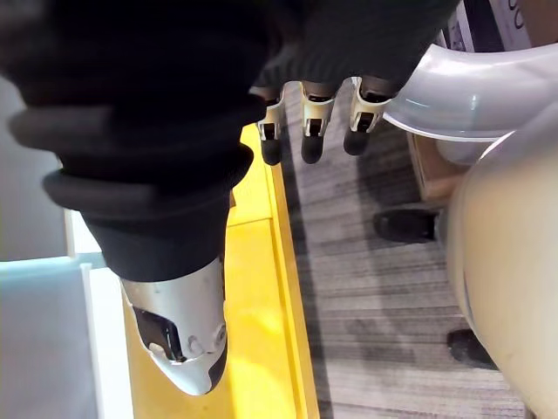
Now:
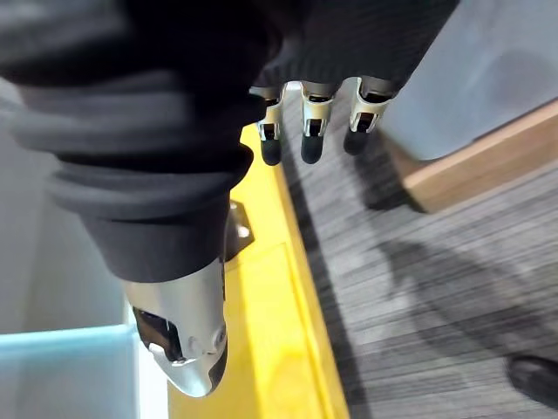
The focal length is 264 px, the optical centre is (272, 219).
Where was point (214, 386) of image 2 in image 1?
on the gripper
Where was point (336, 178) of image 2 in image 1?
hidden
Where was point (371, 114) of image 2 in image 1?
on the gripper
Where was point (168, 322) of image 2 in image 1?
on the gripper
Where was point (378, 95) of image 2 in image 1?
on the gripper
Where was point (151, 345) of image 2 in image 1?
on the gripper
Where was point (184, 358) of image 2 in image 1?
on the gripper
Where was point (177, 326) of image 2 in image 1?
on the gripper
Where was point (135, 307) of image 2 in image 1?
on the gripper
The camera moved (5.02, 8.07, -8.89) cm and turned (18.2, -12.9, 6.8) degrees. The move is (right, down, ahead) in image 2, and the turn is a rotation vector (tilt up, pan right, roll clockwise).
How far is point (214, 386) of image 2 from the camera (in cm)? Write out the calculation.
Same point in image 1: it moves with the camera, so can't triangulate
Estimated depth ≈ 7.7 cm
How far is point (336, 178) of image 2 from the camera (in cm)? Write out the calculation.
Same point in image 1: hidden, so can't triangulate
Estimated depth ≈ 75.6 cm
